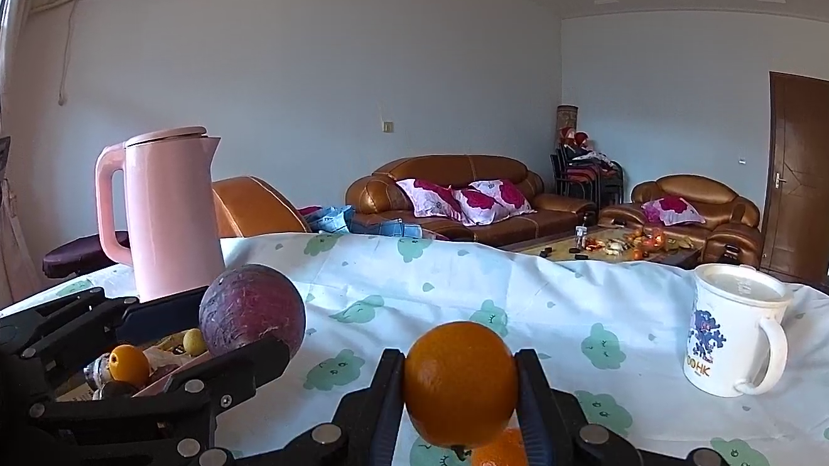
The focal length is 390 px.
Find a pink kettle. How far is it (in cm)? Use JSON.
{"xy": [174, 254], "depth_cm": 38.3}
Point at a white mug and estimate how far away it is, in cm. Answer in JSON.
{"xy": [735, 333], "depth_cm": 24.1}
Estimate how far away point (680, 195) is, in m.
3.239
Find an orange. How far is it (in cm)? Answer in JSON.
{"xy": [460, 376], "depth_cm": 10.3}
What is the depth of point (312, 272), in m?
0.472
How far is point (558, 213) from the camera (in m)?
3.287
